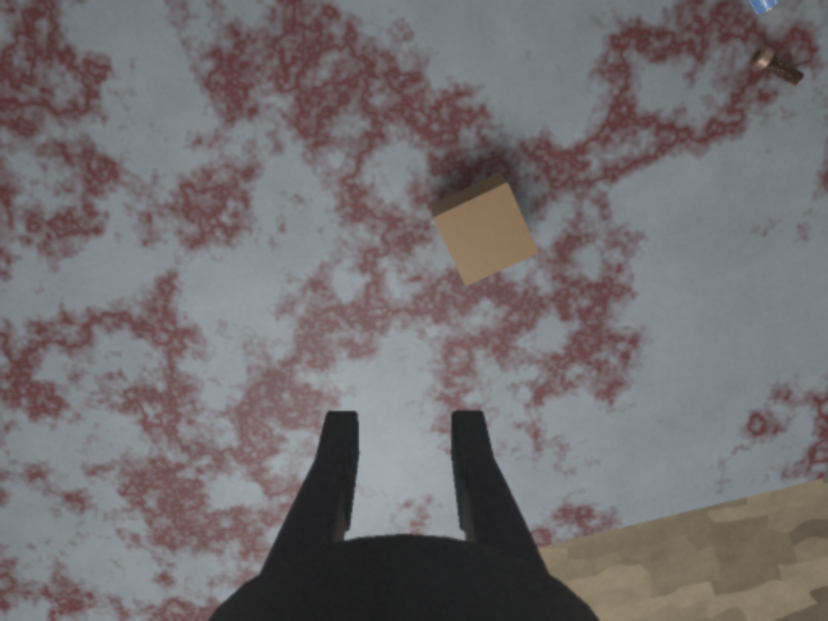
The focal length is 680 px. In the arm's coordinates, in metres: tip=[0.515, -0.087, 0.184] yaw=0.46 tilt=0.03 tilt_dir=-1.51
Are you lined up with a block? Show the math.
Block: at (484, 228)
Where the gripper would land: (410, 216)
Offset right in the image ~ 0.041 m
Offset up in the image ~ 0.001 m
Image right, in the arm's axes = (cos(yaw), sin(yaw)) = (cos(0.46), sin(0.46)) = (0.896, 0.444)
Image up, in the arm's axes = (-sin(yaw), cos(yaw)) = (-0.444, 0.896)
Move = offset right * image right + offset up * image up = 0.041 * (0.896, 0.444) + 0.001 * (-0.444, 0.896) = (0.036, 0.019) m
Target = tip + move = (0.515, -0.087) + (0.036, 0.019) = (0.551, -0.068) m
Distance to move = sqrt(0.036**2 + 0.019**2) = 0.041 m
Lined up (within 0.02 m)? 0.041 >= 0.02, so no
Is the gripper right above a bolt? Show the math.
Bolt: at (775, 65)
Where the gripper would land: (410, 216)
Offset right in the image ~ 0.200 m
Offset up in the image ~ 0.087 m
Image right, in the arm's axes = (cos(yaw), sin(yaw)) = (cos(0.46), sin(0.46)) = (0.896, 0.444)
Image up, in the arm's axes = (-sin(yaw), cos(yaw)) = (-0.444, 0.896)
Move = offset right * image right + offset up * image up = 0.200 * (0.896, 0.444) + 0.087 * (-0.444, 0.896) = (0.141, 0.167) m
Target = tip + move = (0.515, -0.087) + (0.141, 0.167) = (0.656, 0.080) m
Distance to move = sqrt(0.141**2 + 0.167**2) = 0.219 m
Lined up (within 0.02 m)? 0.219 >= 0.02, so no
